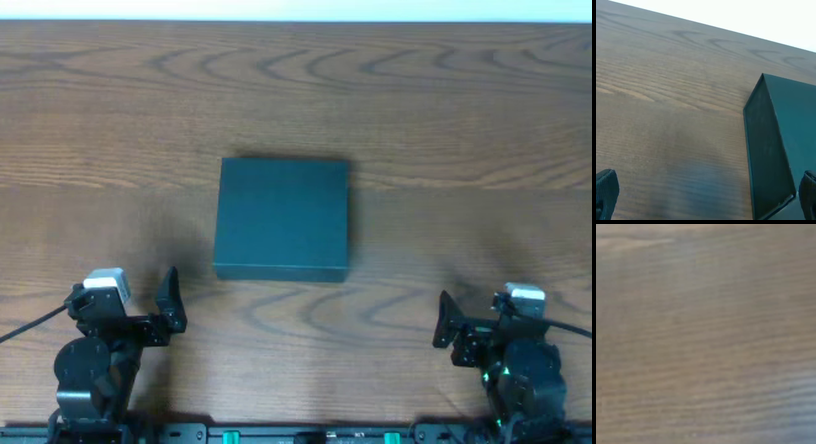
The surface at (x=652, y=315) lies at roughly 0.278 m from the camera.
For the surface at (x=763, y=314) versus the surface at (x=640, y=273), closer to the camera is the surface at (x=763, y=314).
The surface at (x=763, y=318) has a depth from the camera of 0.255 m.
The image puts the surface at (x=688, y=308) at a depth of 0.274 m.
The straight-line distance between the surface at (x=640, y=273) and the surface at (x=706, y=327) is 0.065 m.
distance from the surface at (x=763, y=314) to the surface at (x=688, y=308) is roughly 0.044 m
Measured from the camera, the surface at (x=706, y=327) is 0.262 m away.
